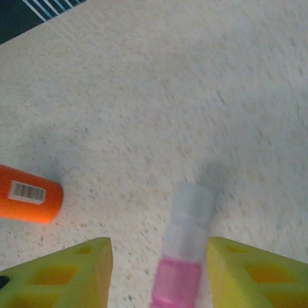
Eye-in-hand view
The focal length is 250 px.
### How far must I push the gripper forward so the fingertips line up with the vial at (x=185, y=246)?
Roughly 7.2 cm.

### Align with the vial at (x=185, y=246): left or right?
Right, that's it.

